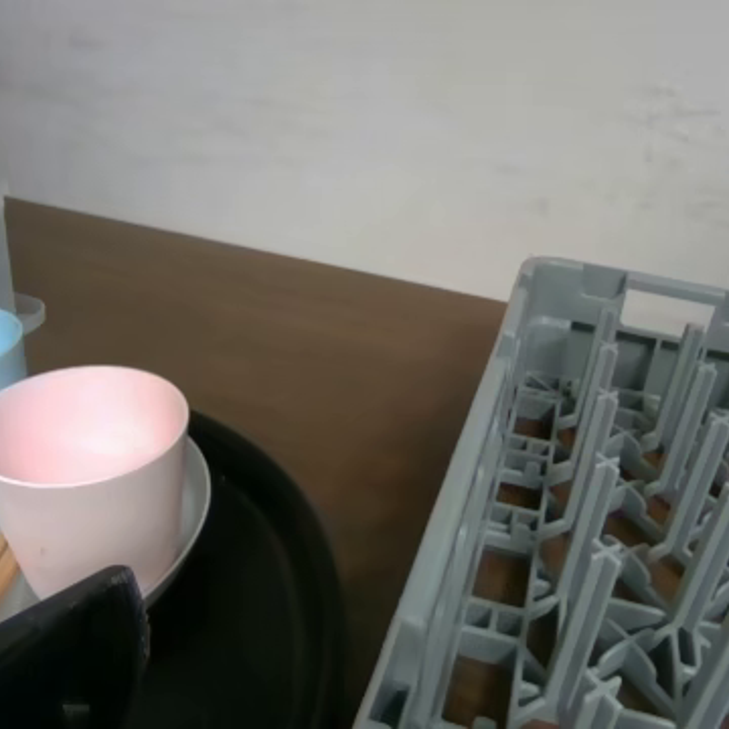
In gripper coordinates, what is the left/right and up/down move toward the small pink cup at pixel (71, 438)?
You'd move 164 mm to the left and 74 mm down.
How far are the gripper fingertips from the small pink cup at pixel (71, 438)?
It's 245 mm.
